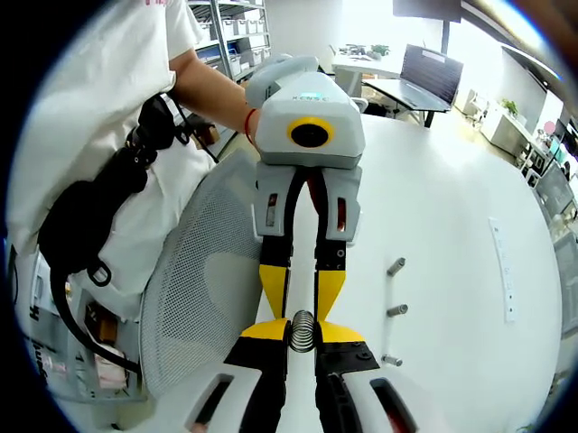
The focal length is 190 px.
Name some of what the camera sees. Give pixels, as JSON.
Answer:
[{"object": "mesh chair", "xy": [208, 280]}]

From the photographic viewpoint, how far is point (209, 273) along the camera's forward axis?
27.6cm

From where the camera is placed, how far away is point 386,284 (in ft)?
0.986

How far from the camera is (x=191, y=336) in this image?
21.4cm

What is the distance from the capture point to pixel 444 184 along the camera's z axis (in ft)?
1.342

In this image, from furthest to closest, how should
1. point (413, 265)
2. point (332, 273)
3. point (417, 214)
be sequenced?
point (417, 214) → point (413, 265) → point (332, 273)

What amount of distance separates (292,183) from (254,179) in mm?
236

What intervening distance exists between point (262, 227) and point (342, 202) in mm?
64

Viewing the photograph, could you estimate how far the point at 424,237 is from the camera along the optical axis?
13.31 inches

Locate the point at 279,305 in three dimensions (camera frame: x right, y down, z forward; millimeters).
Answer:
(-13, 55, 131)

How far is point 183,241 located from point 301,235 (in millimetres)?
211

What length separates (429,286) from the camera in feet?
0.939

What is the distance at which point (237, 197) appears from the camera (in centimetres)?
33.5

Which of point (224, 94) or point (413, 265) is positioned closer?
point (224, 94)

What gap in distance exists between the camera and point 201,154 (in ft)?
0.906

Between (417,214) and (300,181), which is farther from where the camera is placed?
(417,214)

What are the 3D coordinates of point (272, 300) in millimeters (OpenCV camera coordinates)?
(-19, 52, 132)

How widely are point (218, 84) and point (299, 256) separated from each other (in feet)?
1.018
